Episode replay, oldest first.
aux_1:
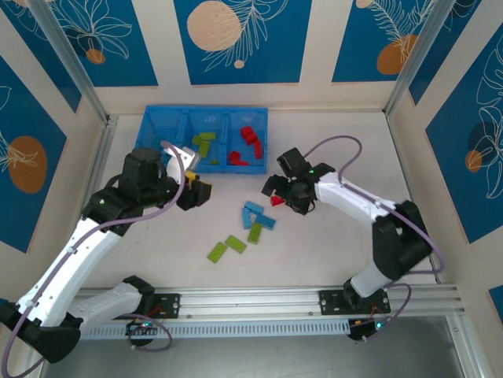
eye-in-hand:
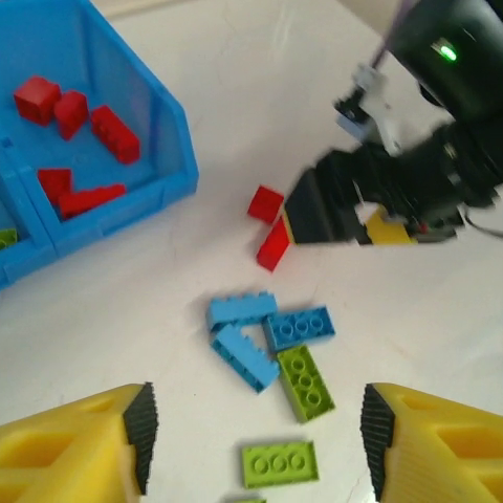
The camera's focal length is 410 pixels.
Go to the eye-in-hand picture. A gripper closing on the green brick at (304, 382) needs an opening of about 36 millimeters.
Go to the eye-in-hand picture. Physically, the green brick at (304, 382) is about 64 millimeters in length.
